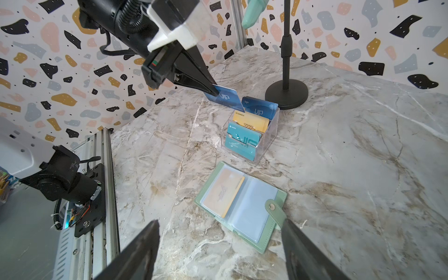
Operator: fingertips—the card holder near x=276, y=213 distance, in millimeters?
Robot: about 192 mm
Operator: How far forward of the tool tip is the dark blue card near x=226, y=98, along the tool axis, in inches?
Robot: about 7.7 in
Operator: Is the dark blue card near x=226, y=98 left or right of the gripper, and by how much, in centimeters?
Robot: right by 1.3 cm
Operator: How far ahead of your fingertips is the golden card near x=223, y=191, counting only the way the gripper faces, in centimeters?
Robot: about 17.8 cm
